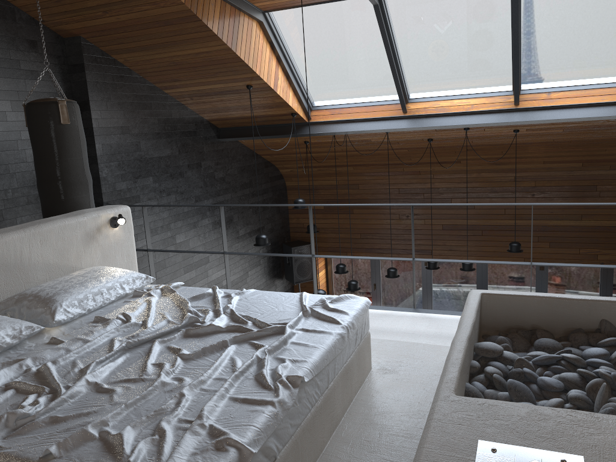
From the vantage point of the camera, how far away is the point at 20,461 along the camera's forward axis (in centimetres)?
169

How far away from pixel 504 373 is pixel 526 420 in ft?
2.57

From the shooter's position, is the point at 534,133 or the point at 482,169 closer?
the point at 534,133

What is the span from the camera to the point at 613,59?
5.64m

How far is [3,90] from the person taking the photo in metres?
4.74

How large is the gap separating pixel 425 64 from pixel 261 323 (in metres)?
4.56

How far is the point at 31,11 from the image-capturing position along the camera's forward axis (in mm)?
4920

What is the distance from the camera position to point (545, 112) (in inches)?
240

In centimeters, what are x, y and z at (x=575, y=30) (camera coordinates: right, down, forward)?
(273, -202, 543)

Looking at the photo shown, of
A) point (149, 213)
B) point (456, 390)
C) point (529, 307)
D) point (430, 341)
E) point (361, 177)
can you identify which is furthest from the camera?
point (361, 177)

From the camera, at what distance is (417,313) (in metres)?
4.50

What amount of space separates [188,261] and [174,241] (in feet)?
1.33

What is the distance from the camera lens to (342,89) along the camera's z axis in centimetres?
686

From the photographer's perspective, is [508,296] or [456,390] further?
[508,296]

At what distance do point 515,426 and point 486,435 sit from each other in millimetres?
116

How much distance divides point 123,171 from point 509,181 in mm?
5806

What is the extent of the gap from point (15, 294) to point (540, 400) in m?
2.80

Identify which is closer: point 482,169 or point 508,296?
point 508,296

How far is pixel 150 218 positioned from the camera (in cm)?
633

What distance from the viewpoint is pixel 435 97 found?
6589mm

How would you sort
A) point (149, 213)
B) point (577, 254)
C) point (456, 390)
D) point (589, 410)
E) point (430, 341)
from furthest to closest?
point (577, 254) → point (149, 213) → point (430, 341) → point (589, 410) → point (456, 390)

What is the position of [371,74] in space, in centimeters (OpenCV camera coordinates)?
(78, -190, 653)

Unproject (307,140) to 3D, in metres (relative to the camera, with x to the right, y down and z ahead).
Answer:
(0.00, -1.33, 7.94)
